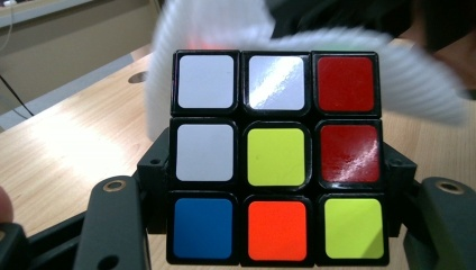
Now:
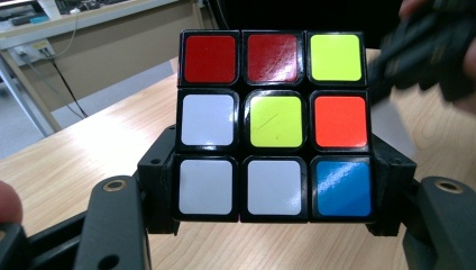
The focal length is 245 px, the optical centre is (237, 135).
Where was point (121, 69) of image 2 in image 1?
[74, 66]
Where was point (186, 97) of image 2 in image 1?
moved
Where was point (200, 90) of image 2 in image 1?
moved
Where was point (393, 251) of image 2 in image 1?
hidden
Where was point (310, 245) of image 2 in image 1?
hidden
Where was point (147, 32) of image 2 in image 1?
[100, 25]
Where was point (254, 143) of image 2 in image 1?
moved
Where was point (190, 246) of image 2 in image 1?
out of view
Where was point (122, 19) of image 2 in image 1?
[70, 12]
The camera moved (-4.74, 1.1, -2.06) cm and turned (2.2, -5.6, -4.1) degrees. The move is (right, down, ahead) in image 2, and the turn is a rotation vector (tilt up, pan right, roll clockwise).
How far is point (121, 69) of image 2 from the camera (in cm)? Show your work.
In image 1: (74, 66)
Lens distortion: small
With the camera's turn undone = (74, 66) rotated by (-2.2, 5.6, 4.1) degrees = (113, 70)
Shift in x = 113 − 121 = -8 px, too small to triangulate
Estimated depth ≈ 152.2 cm
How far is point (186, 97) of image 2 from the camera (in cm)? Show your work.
In image 1: it moved, so can't triangulate
Estimated depth ≈ 8.0 cm
